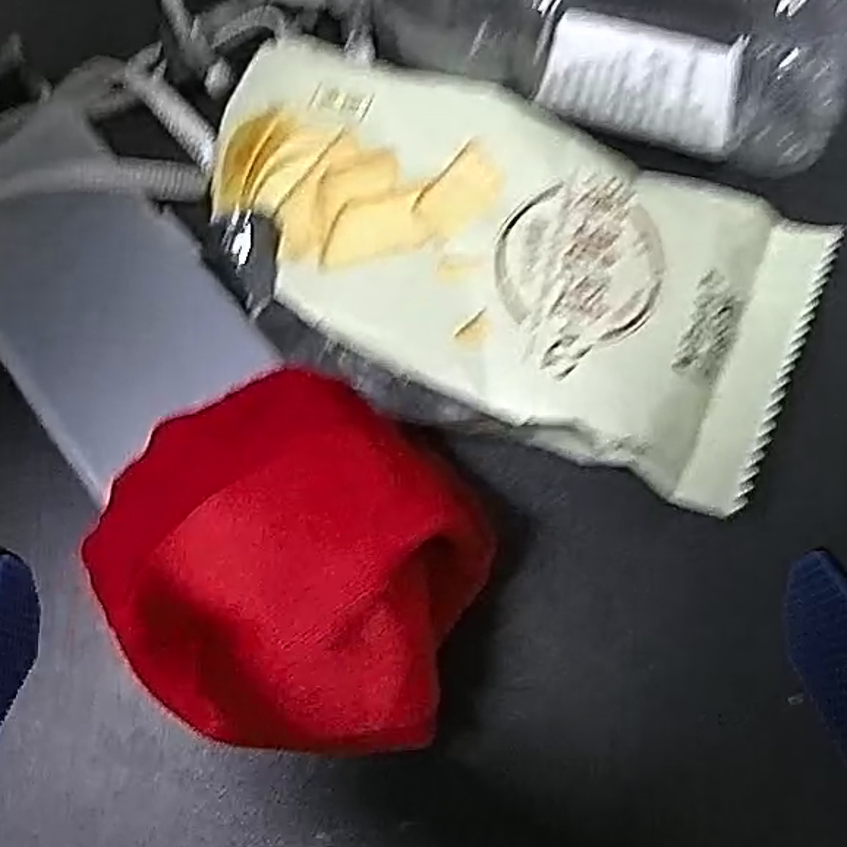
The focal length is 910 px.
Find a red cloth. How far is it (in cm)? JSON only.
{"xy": [286, 560], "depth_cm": 12.8}
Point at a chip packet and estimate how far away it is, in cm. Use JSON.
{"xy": [627, 315], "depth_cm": 15.8}
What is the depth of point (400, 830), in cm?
15.6
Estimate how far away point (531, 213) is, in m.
0.167
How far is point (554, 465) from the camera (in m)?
0.178
